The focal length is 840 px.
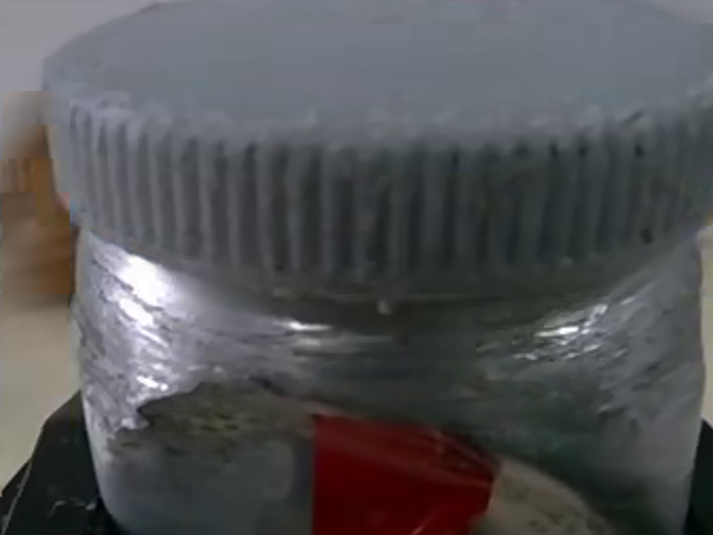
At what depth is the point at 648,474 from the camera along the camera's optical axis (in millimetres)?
63

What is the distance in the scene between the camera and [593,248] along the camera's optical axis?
0.180 ft

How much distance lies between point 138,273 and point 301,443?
0.016 meters

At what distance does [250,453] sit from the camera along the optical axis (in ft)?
0.187

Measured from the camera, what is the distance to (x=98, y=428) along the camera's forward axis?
0.206ft

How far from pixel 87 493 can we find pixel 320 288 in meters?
0.029

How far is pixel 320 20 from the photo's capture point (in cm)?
6.9

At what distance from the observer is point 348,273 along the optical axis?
0.053m

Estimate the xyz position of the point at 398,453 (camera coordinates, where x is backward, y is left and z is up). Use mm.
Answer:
(-56, -3, -12)

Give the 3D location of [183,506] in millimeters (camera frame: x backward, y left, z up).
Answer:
(-60, 13, -18)

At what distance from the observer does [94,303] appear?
6.0 centimetres

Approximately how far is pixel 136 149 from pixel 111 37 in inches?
0.70

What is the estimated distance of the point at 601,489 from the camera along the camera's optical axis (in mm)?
60

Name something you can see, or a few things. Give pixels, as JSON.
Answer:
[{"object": "grey ribbed lid", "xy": [394, 115]}]
